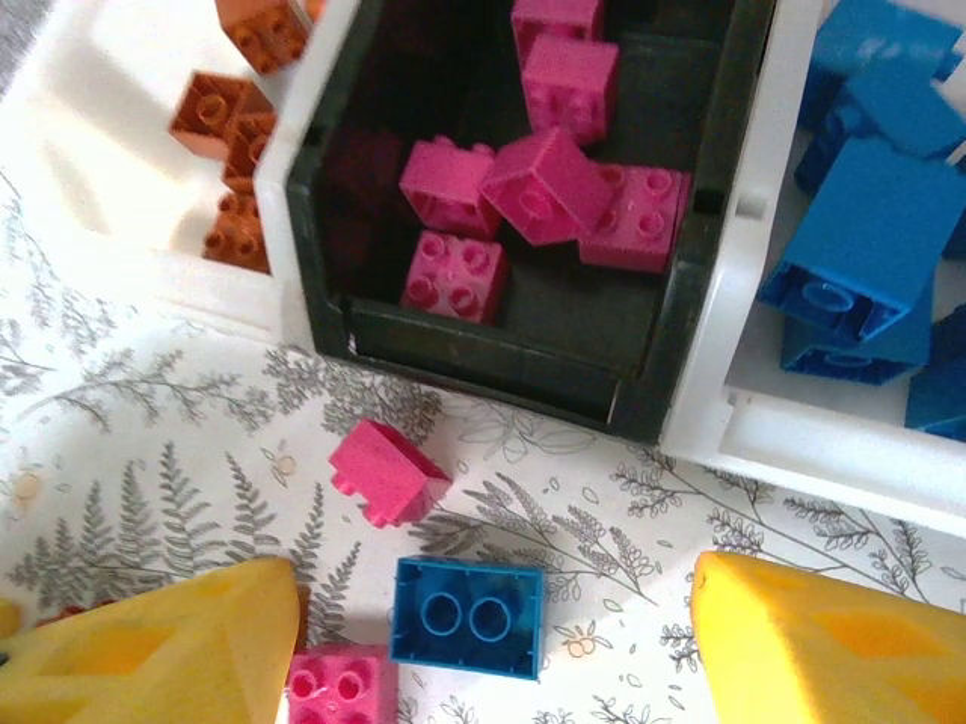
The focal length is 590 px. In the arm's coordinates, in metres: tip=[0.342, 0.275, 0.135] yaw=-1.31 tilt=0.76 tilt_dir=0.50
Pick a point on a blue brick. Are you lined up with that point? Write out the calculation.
Blue brick: at (470, 616)
Going straight down, the gripper lands at: (566, 561)
Offset right in the picture ≈ -0.028 m
Offset up in the picture ≈ -0.015 m
Picture right, in the arm's axes = (cos(yaw), sin(yaw)) = (cos(-1.31), sin(-1.31)) = (0.258, -0.966)
Picture up, in the arm's axes = (-sin(yaw), cos(yaw)) = (0.966, 0.258)
Move = offset right × picture right + offset up × picture up = -0.028 × (0.258, -0.966) + (-0.015) × (0.966, 0.258) = (-0.022, 0.023) m
Goal = tip + move = (0.342, 0.275) + (-0.022, 0.023) = (0.320, 0.298) m
Length of the move = √((-0.022)² + 0.023²) = 0.032 m
Lined up (within 0.02 m)? 0.032 ≥ 0.02, so no
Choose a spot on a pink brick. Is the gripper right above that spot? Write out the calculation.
Pink brick: at (388, 472)
Going straight down, the gripper lands at: (566, 561)
Offset right in the picture ≈ -0.052 m
Offset up in the picture ≈ 0.028 m
Picture right, in the arm's axes = (cos(yaw), sin(yaw)) = (cos(-1.31), sin(-1.31)) = (0.258, -0.966)
Picture up, in the arm's axes = (-sin(yaw), cos(yaw)) = (0.966, 0.258)
Move = offset right × picture right + offset up × picture up = -0.052 × (0.258, -0.966) + 0.028 × (0.966, 0.258) = (0.014, 0.057) m
Goal = tip + move = (0.342, 0.275) + (0.014, 0.057) = (0.356, 0.332) m
Length of the move = √(0.014² + 0.057²) = 0.059 m
Lined up (within 0.02 m)? 0.059 ≥ 0.02, so no
